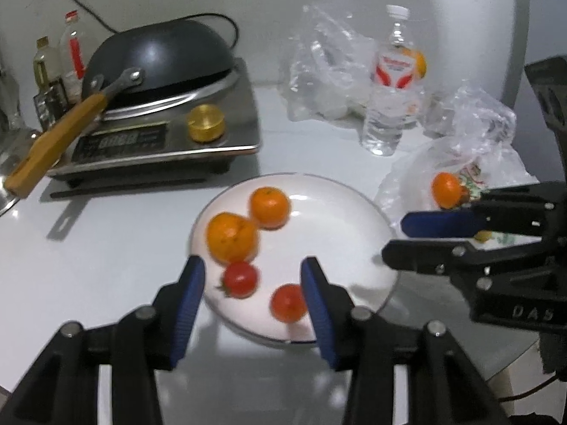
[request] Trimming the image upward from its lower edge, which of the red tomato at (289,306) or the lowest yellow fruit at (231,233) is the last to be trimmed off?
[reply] the lowest yellow fruit
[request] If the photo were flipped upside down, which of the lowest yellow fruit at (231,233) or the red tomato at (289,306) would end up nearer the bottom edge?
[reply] the lowest yellow fruit
